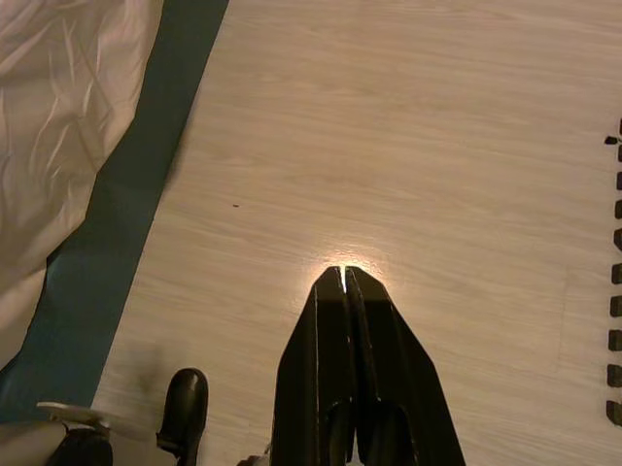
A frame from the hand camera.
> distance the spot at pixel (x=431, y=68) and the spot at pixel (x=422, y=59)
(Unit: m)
0.029m
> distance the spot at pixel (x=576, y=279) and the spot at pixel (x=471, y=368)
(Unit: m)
0.235m
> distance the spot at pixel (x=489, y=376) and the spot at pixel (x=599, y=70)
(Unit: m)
0.655m
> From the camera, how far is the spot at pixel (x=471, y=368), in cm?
64.0cm
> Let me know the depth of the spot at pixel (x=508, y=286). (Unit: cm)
66.8cm
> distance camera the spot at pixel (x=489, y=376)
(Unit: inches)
25.0in
